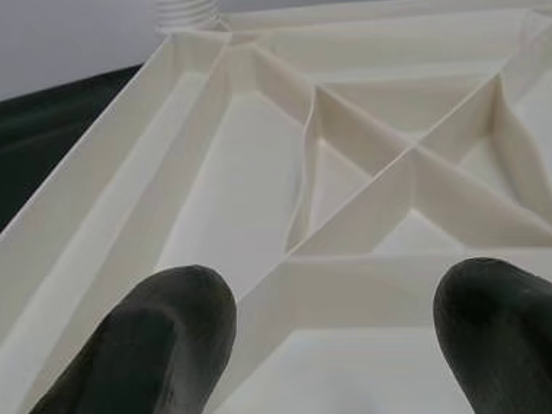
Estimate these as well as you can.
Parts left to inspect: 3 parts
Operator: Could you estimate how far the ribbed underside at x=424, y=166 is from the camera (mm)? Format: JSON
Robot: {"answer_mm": 255}
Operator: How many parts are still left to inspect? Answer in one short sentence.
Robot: There are 3 parts left to inspect.
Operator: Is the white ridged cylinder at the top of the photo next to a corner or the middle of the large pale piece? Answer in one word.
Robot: Corner
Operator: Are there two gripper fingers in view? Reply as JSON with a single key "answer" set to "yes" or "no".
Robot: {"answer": "yes"}
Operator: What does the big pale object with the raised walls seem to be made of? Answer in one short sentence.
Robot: It seems to be made of molded plastic.
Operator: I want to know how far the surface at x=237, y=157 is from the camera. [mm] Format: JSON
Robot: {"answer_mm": 324}
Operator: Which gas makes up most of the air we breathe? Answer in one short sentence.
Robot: Nitrogen makes up most of the air we breathe.
